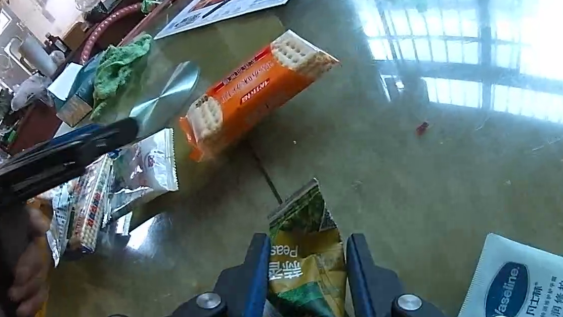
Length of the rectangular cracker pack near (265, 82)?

11.5 cm.

